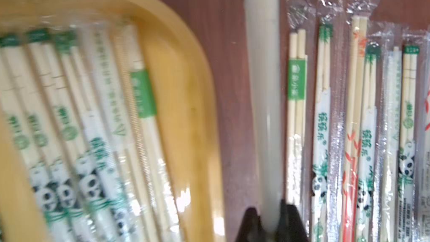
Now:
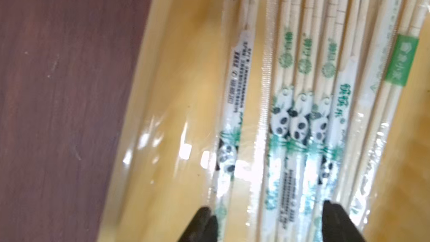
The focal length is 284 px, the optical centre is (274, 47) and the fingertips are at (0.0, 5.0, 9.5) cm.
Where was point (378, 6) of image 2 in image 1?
[87, 59]
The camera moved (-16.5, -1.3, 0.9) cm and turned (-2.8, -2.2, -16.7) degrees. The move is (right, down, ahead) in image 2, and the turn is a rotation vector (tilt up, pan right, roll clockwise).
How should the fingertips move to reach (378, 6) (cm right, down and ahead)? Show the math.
Match in image 1: (87, 59)
Lens distortion: small
Corrected for the turn = (87, 59) rotated by (2.8, 2.2, 16.7) degrees = (108, -6)
Parallax in x = 108 - 378 = -270 px
Pixels from centre = 108 - 274 = -166 px
Depth = (focal length * move right - pixels from centre * move ahead) / parallax = (284 * (-16.5) - (-166) * 0.9) / (-270) = (-4686 - (-149.4)) / (-270) = -4536.6 / (-270) = 16.8 cm
Right of the camera = (x - centre x) * depth / focal length = (378 - 274) * 16.8 / 284 = 6.2 cm
Down from the camera = (y - centre y) * depth / focal length = (6 - 47) * 16.8 / 284 = -2.4 cm
From the fingertips = (right, down, depth) - fingertips = (6.2, -2.4, 16.8) - (0.0, 5.0, 9.5) = (6.2, -7.4, 7.3) cm
Would closing now pinch that exact spot? no
